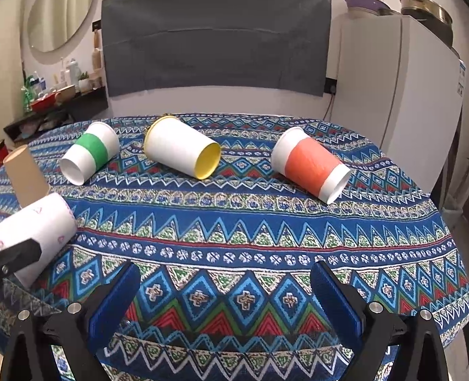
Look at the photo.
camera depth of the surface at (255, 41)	0.812m.
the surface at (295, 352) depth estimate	0.112m.
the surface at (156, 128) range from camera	0.265m.
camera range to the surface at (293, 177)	0.261m.
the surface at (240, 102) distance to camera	1.001m.
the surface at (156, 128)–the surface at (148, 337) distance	0.248m.
